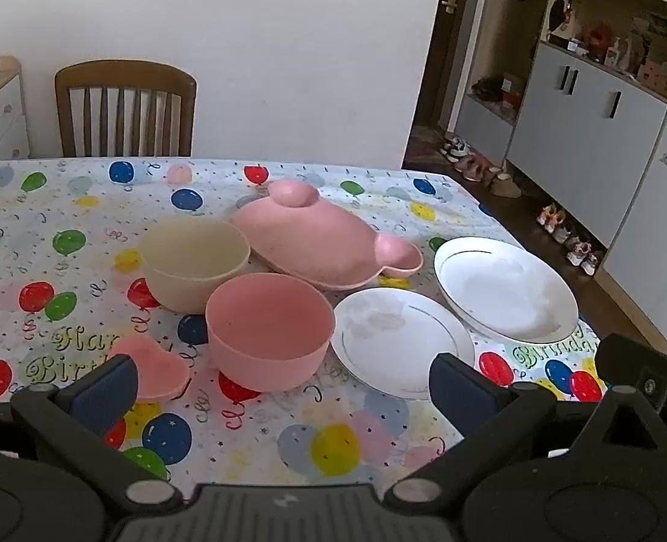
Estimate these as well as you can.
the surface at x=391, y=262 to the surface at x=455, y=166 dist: 2.55 m.
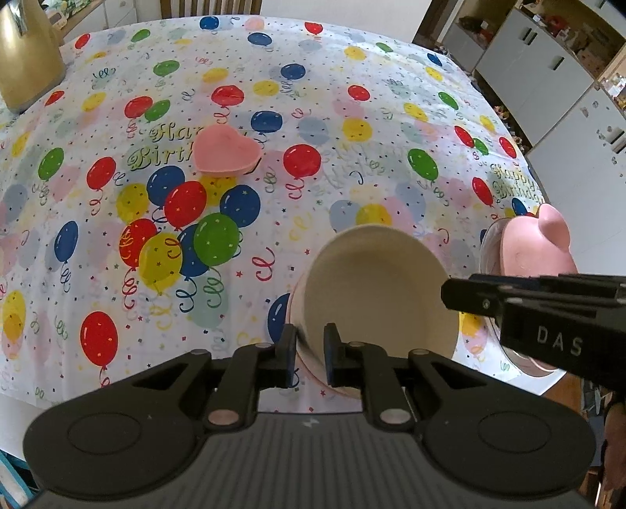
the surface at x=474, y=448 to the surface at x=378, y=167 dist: 0.33 m.
